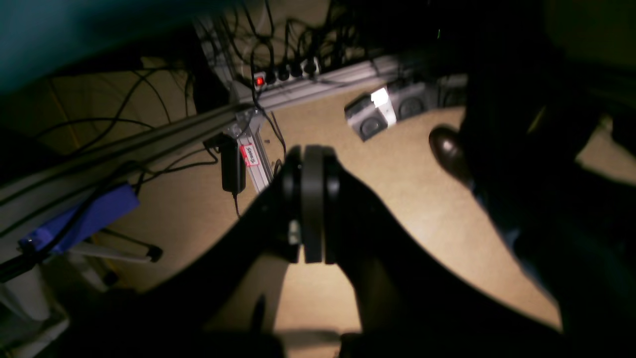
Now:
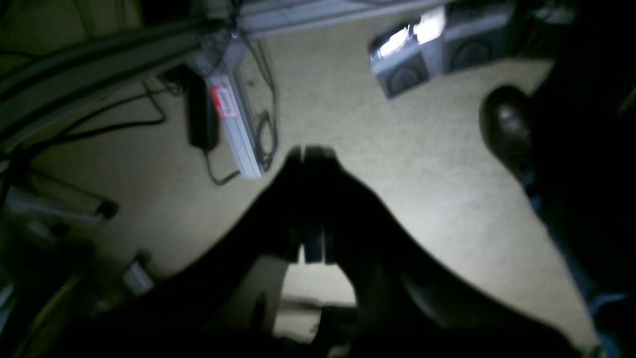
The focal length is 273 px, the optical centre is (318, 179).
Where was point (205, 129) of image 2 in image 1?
[236, 176]
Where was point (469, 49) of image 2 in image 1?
[408, 105]
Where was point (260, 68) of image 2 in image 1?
[273, 130]
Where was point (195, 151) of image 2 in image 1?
[226, 195]
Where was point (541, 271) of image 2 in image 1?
[523, 275]
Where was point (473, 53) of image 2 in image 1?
[411, 106]
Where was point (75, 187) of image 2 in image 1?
[128, 237]
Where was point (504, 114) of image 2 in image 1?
[443, 142]
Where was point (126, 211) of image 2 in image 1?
[169, 254]
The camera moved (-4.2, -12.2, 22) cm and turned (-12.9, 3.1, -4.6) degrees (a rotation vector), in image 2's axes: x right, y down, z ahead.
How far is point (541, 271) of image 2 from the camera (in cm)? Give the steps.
In image 1: (523, 275)
Lens distortion: small
With the camera's turn undone = (523, 275) rotated by (12.9, -3.1, 4.6) degrees = (485, 222)
Shift in x = 485 - 541 = -56 px
Pixels from centre = 485 - 318 = 167 px
Depth = (focal length * move right - pixels from centre * move ahead) / shift = (273 * (-4.2) - 167 * 22) / (-56) = (-1146.6 - 3674) / (-56) = -4820.6 / (-56) = 86.1 cm
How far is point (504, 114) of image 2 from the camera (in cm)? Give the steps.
In image 1: (443, 142)
Lens distortion: small
With the camera's turn undone = (443, 142) rotated by (12.9, -3.1, 4.6) degrees = (437, 88)
Shift in x = 437 - 504 = -67 px
Pixels from centre = 437 - 318 = 119 px
Depth = (focal length * move right - pixels from centre * move ahead) / shift = (273 * (-4.2) - 119 * 22) / (-67) = (-1146.6 - 2618) / (-67) = -3764.6 / (-67) = 56.2 cm
